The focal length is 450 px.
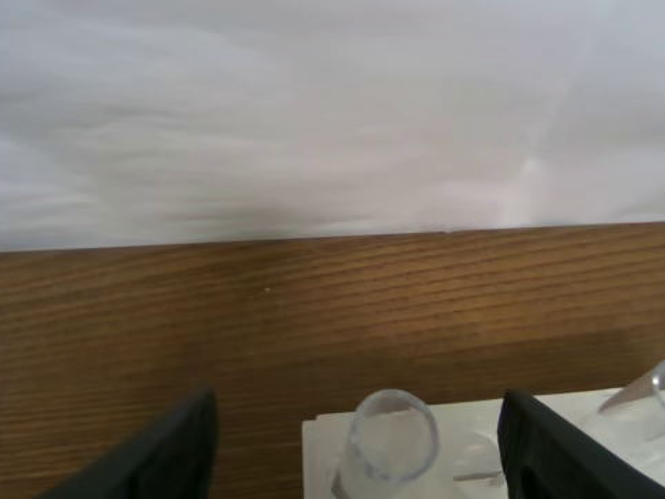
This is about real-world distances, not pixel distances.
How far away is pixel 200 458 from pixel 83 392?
16.1cm

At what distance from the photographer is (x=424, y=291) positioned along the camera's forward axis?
0.848 feet

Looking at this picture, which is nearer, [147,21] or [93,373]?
[147,21]

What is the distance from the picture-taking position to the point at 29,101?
200mm

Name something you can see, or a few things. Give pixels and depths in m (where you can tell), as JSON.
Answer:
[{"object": "clear tube", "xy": [389, 433]}, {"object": "white wall", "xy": [365, 112], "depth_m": 0.215}, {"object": "rack", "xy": [604, 431]}]

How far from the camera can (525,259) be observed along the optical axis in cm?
27.5

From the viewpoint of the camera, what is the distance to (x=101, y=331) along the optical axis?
0.790 feet

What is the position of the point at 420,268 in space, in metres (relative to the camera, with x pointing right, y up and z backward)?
(0.054, -0.011, -0.270)

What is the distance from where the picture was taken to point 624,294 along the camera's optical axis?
25.9 cm

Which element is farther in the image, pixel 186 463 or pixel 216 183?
pixel 216 183

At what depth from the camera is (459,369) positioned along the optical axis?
0.228 metres

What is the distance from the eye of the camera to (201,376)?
225mm

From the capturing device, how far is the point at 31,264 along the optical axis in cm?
26.8

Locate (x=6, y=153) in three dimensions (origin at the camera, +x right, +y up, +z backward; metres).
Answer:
(-0.155, 0.046, -0.221)

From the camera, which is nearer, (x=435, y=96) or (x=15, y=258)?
(x=435, y=96)

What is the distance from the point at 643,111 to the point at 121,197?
28.0 cm

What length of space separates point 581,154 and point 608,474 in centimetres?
22.6

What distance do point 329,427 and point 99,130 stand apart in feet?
0.576
